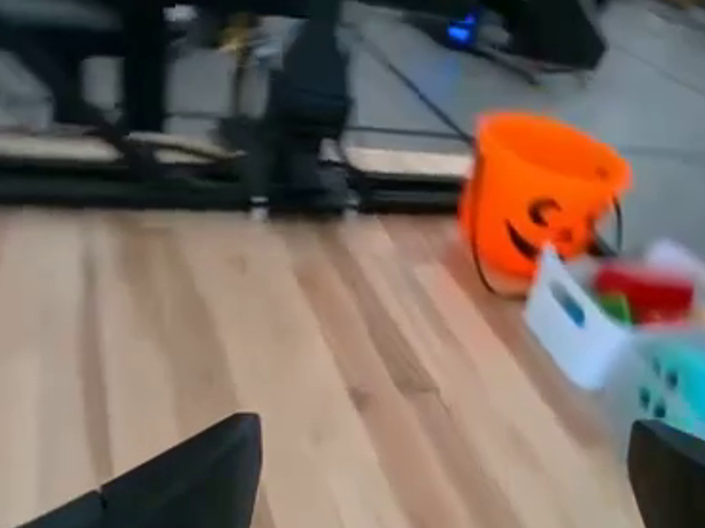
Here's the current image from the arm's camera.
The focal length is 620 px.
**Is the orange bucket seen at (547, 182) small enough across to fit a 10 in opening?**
Yep

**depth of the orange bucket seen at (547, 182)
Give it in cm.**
About 62.2 cm.

